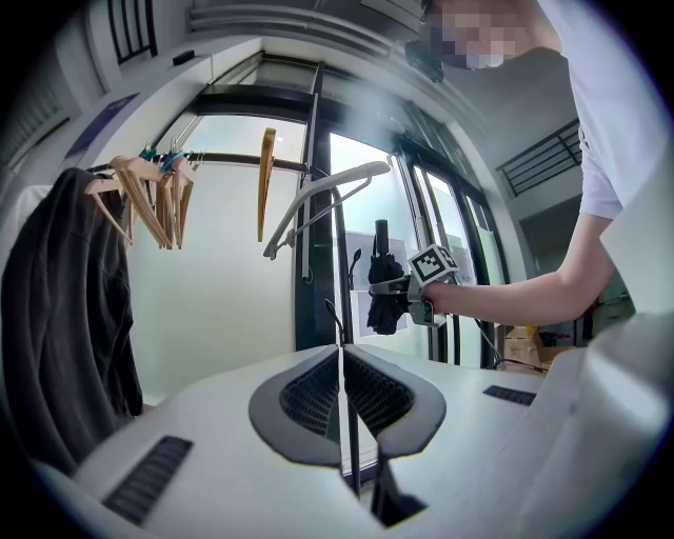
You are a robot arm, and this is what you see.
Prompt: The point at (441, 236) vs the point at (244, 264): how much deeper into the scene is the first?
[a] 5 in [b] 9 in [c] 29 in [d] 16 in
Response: [d]

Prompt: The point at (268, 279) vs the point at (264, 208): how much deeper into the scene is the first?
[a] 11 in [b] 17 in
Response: [a]

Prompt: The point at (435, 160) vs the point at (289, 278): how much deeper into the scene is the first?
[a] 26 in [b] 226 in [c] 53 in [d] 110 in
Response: [a]

